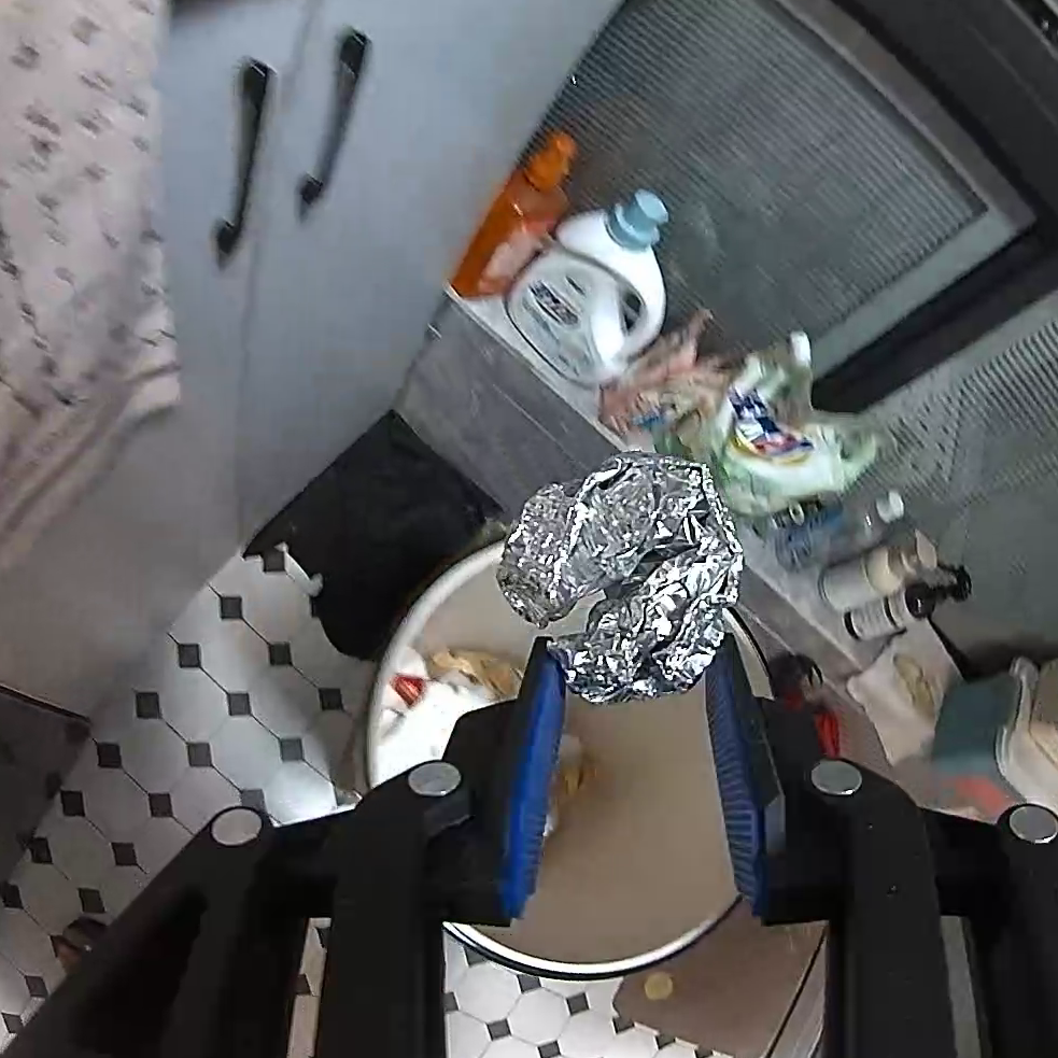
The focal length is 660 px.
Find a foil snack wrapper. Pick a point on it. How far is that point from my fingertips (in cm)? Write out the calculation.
Where the fingertips would meet: at (628, 662), depth ~ 13.1 cm
Foil snack wrapper: at (645, 534), depth ~ 11.4 cm
Forward = object depth - fingertip depth = 11.4 - 13.1 = -1.7 cm
Right of the fingertips ~ 0.3 cm
Down from the fingertips ~ -2.7 cm
Total distance = sqrt(forward**2 + right**2 + down**2) = sqrt((-1.7)**2 + 0.3**2 + (-2.7)**2) = 3.2 cm
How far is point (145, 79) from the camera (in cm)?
14.8
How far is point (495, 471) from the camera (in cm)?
100.6
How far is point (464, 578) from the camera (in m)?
0.315
